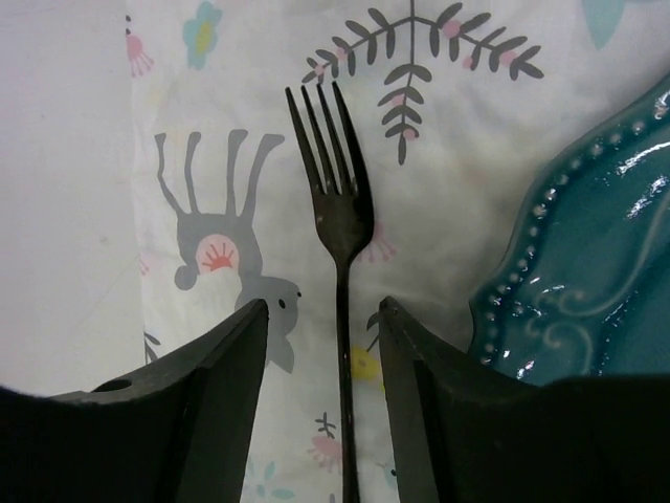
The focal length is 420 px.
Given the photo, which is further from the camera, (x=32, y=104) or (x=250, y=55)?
(x=32, y=104)

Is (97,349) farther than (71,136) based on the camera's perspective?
Yes

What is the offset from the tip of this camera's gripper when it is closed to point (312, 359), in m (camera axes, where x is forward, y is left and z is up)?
(0.021, 0.005, -0.024)

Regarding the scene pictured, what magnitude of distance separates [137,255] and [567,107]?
19.4 centimetres

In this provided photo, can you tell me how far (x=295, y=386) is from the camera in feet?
0.579

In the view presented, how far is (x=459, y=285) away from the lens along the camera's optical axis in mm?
136

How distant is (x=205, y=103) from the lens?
0.554 feet

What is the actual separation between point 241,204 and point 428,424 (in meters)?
0.124

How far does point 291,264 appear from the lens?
0.541 feet

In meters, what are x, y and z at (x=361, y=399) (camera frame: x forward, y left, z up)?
(0.162, -0.010, -0.057)

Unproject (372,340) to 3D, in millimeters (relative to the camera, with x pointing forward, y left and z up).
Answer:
(155, -13, -32)

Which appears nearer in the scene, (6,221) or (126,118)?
(126,118)

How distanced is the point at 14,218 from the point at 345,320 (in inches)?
9.10

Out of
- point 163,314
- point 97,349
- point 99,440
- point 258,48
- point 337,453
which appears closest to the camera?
point 99,440

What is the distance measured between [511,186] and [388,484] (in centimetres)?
12.4

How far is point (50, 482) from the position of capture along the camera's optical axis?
0.044 m

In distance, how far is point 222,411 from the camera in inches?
3.67

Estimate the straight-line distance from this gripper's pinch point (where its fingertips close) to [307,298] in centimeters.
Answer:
1.7

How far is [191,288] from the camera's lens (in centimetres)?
19.4

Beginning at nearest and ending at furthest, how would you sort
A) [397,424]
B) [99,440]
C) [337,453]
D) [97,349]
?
[99,440]
[397,424]
[337,453]
[97,349]

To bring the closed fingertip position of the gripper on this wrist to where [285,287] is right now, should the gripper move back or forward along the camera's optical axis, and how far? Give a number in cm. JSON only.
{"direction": "forward", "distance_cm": 1.9}

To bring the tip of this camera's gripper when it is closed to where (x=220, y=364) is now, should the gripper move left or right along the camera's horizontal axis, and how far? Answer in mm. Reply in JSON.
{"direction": "left", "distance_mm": 21}

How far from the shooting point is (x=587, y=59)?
108mm

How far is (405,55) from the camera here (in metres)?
0.129

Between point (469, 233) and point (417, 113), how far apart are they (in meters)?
0.041

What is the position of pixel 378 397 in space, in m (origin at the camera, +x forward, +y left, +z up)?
(0.159, -0.016, -0.055)

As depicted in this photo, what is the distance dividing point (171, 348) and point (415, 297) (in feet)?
0.438
